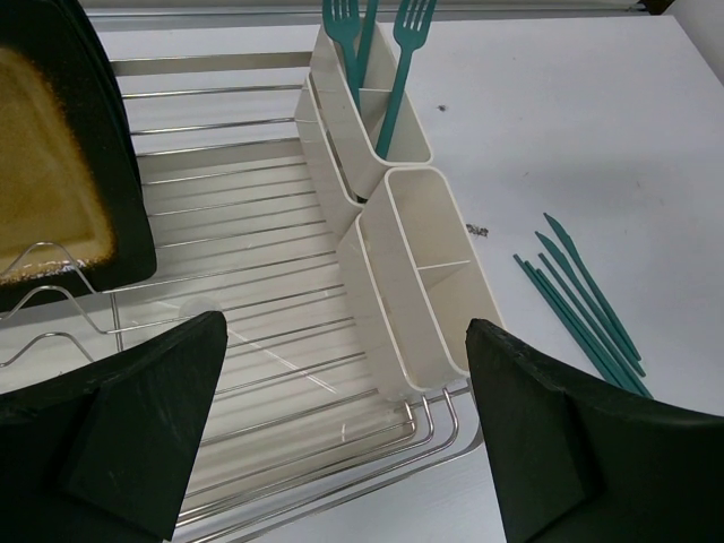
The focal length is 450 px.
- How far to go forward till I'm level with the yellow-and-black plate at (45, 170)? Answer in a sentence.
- The approach-axis offset between the TCP and the yellow-and-black plate at (45, 170) is 111 mm.
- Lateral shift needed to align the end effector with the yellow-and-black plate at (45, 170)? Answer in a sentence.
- Seen from the wrist camera, the yellow-and-black plate at (45, 170) is offset from the fingertips by 166 mm left.
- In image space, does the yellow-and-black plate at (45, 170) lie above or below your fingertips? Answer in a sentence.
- In the picture, the yellow-and-black plate at (45, 170) is above the fingertips.
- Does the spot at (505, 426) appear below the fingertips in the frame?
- Yes.
